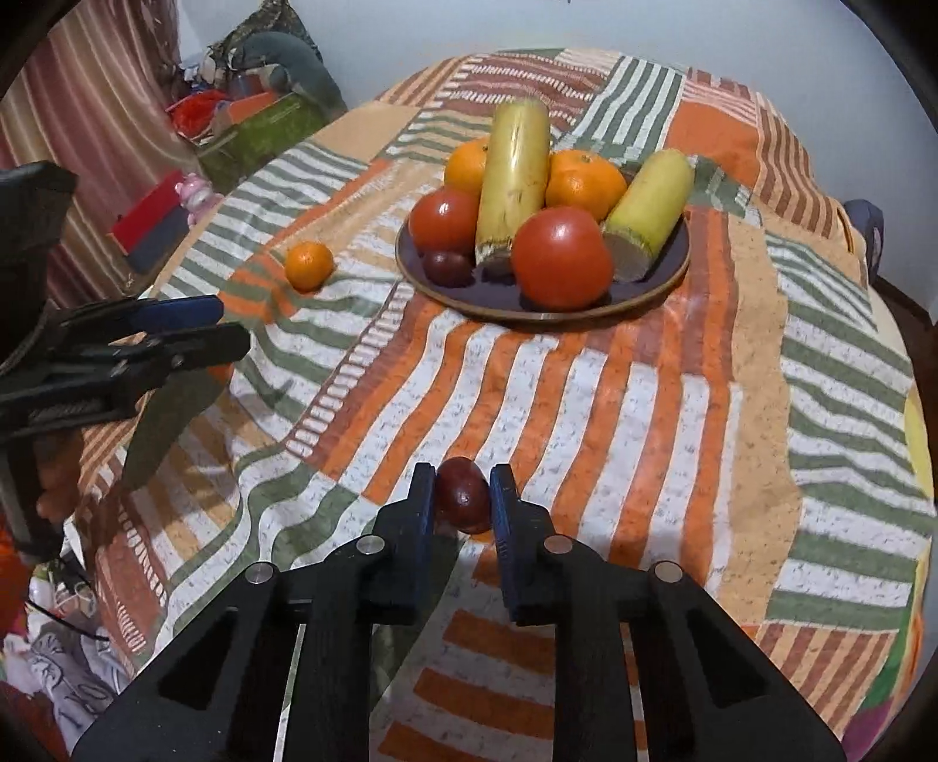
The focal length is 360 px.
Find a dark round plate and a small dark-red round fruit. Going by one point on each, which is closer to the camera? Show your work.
Dark round plate: pixel (669, 264), depth ≈ 16.7 cm
Small dark-red round fruit: pixel (464, 496), depth ≈ 11.6 cm
Depths: 11.6 < 16.7
Closer to the camera: small dark-red round fruit
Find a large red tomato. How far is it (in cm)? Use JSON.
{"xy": [563, 257], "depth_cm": 14.2}
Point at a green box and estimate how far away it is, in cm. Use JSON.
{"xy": [258, 132], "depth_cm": 97.0}
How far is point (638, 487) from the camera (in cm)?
11.4
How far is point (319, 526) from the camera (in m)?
0.130
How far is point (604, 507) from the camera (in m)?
0.114
